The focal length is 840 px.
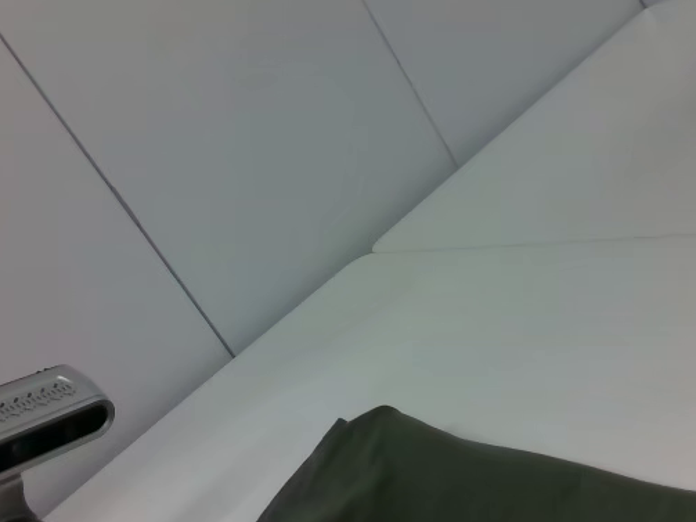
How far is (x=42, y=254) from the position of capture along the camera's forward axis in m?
0.859

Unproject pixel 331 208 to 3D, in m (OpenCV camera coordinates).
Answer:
(-0.020, -0.064, 1.015)

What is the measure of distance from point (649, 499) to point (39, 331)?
661mm

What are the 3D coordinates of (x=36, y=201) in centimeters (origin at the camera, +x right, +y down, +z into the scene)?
(-31.7, -6.1, 85.5)

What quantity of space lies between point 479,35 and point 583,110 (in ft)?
0.634

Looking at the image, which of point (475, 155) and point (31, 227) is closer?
point (31, 227)

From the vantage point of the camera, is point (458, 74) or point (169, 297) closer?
point (169, 297)

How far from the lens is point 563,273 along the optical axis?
2.155 feet

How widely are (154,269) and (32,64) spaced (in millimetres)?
242

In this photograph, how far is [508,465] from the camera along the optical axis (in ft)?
1.489

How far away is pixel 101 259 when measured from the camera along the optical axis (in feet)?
2.915

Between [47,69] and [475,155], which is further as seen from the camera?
[475,155]

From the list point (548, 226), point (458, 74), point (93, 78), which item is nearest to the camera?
point (548, 226)

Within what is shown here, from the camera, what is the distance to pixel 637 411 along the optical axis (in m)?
0.462

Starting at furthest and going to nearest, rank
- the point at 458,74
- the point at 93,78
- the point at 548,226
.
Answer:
the point at 458,74, the point at 93,78, the point at 548,226

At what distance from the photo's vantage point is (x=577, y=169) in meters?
0.834

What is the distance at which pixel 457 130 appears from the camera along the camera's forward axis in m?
1.097

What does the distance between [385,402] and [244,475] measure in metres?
0.132

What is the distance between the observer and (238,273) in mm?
962

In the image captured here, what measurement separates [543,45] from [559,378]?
730 millimetres

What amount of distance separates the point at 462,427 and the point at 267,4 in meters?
0.602

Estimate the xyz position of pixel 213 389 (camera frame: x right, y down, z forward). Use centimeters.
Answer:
(-14.4, 13.8, 89.6)

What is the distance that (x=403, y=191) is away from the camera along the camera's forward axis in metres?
1.063
